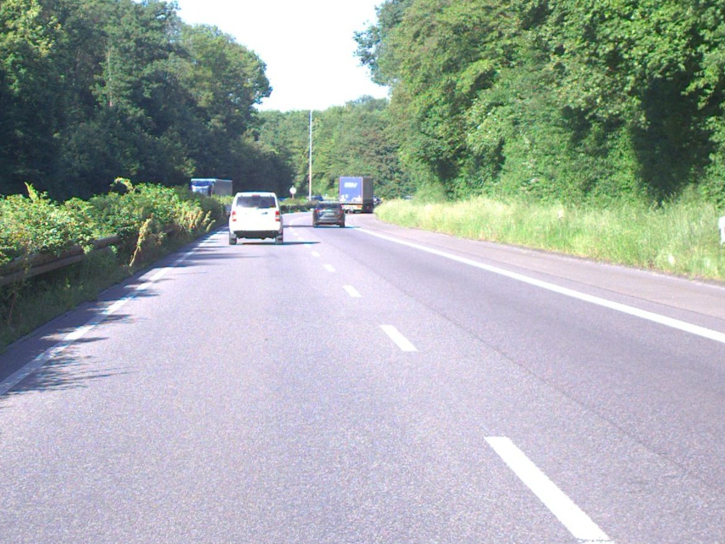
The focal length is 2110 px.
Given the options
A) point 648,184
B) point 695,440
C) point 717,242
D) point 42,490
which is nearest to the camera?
point 42,490

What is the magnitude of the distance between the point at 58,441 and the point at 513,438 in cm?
281

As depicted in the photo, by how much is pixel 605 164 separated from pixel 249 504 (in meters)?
66.8

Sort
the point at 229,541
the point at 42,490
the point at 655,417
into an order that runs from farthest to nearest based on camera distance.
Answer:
the point at 655,417
the point at 42,490
the point at 229,541

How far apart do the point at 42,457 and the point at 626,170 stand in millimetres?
61978

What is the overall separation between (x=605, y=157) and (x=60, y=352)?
189ft

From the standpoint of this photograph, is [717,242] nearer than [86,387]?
No

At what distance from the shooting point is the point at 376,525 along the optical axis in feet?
32.3

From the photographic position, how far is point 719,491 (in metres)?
10.9

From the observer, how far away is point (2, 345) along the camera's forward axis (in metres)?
20.1

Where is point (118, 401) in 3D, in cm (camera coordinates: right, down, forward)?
(-178, 94, 1533)

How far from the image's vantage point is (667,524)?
388 inches

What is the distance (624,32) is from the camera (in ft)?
176

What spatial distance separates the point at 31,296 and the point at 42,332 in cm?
110

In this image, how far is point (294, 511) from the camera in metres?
10.2

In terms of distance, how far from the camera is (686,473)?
11.6 metres

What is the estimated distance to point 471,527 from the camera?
9798 millimetres

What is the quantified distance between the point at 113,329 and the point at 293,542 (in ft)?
46.8

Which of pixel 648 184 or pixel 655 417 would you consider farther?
pixel 648 184

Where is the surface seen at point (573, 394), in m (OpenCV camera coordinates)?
(1.61, 0.93, 16.23)

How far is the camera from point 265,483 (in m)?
11.1

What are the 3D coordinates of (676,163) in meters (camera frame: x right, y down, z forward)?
(9.65, -3.32, 65.25)
